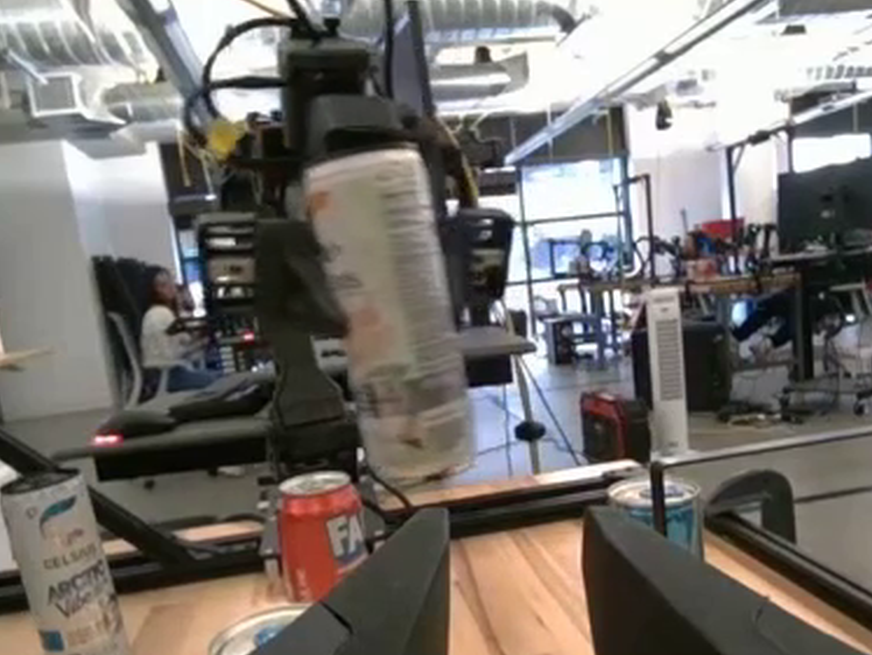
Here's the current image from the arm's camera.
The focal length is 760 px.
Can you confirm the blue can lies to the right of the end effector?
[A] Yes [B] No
A
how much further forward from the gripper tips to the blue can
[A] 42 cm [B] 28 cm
B
